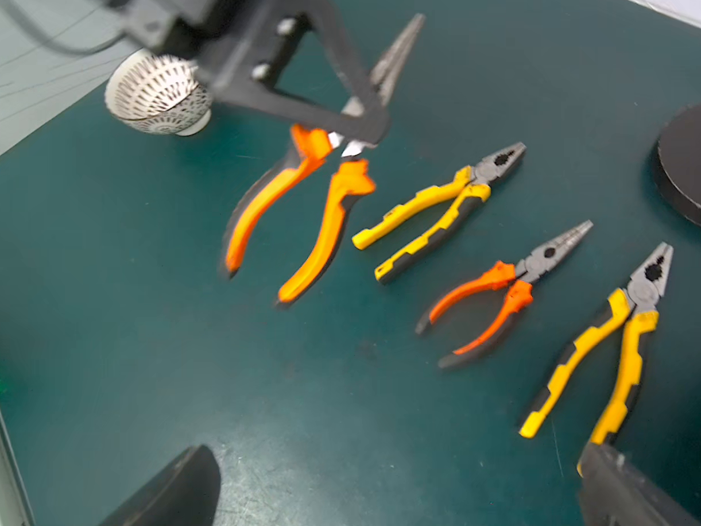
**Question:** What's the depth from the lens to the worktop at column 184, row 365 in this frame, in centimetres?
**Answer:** 34.8

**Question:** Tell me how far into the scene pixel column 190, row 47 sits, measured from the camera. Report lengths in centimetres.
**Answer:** 17.2

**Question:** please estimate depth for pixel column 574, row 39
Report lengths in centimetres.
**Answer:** 41.8

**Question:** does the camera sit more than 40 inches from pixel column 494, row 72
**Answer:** No.

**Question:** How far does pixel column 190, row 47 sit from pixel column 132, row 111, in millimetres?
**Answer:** 348

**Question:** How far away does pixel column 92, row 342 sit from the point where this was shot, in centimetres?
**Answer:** 38.0

